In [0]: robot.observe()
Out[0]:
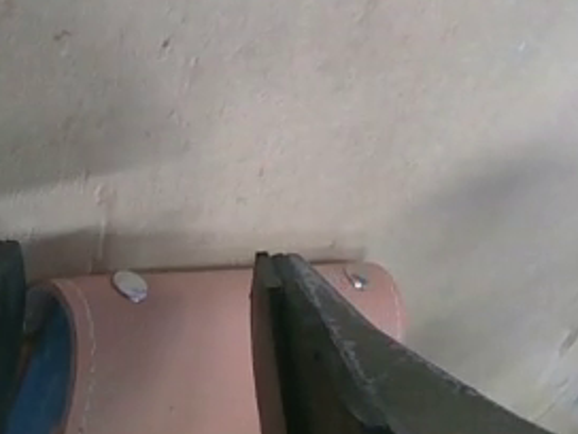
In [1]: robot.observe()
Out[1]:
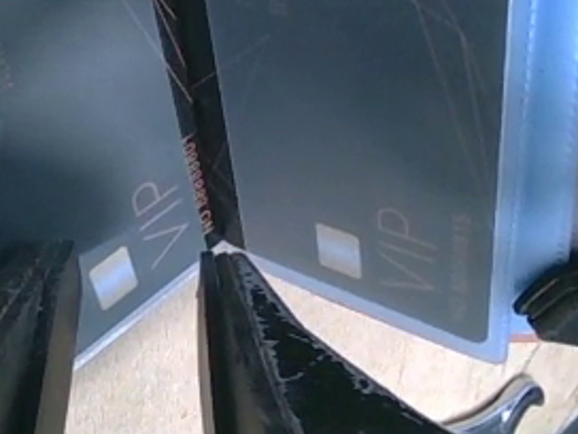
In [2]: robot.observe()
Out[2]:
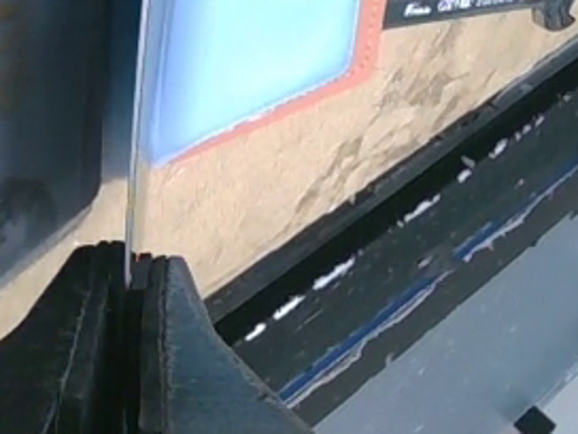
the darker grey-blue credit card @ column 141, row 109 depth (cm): 14.6
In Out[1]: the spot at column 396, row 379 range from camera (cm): 28.9
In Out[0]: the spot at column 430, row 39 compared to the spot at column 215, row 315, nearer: spot at column 215, row 315
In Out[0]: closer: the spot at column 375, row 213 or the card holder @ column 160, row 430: card holder @ column 160, row 430
